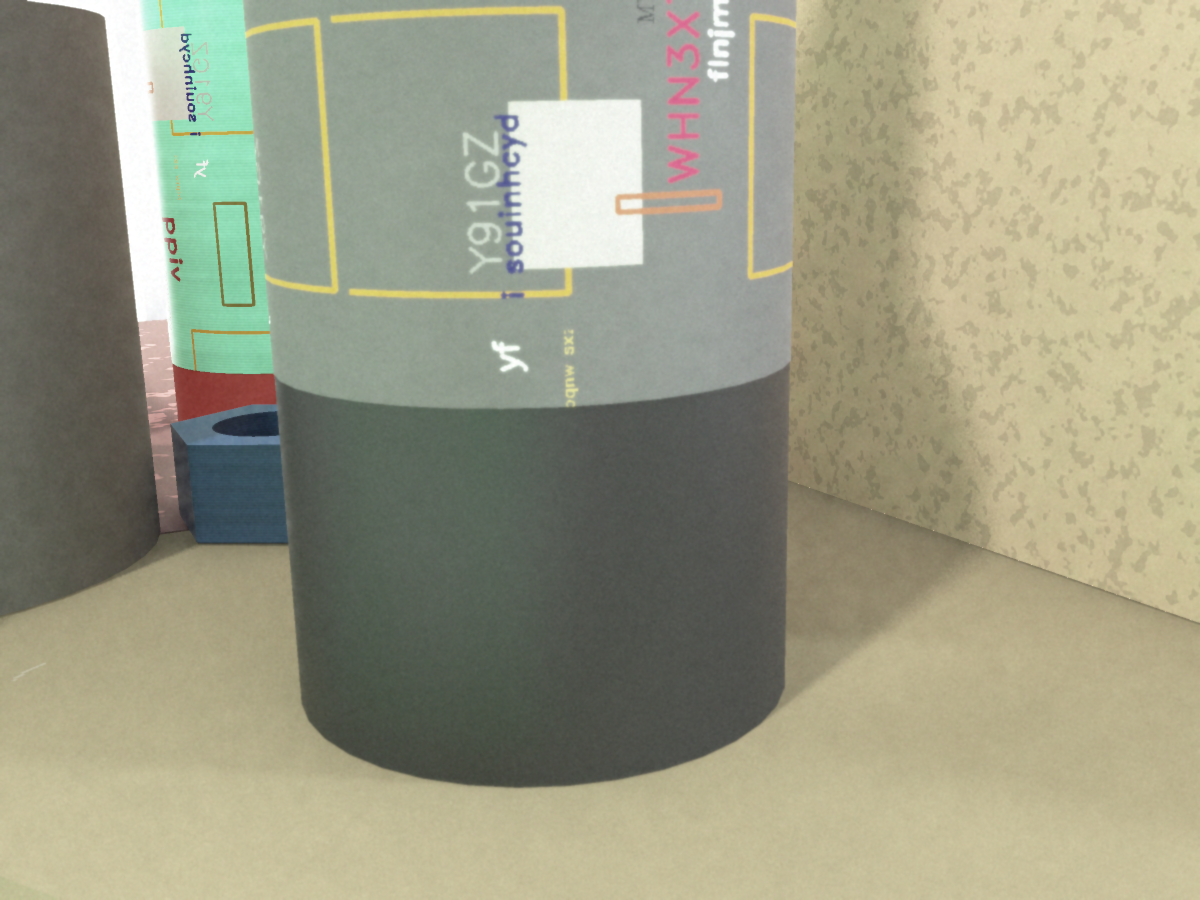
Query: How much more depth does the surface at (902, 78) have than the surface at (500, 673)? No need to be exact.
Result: 8 cm
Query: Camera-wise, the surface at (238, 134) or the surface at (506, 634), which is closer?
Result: the surface at (506, 634)
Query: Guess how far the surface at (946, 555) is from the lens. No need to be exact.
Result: 20 cm
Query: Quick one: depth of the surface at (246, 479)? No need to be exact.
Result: 21 cm
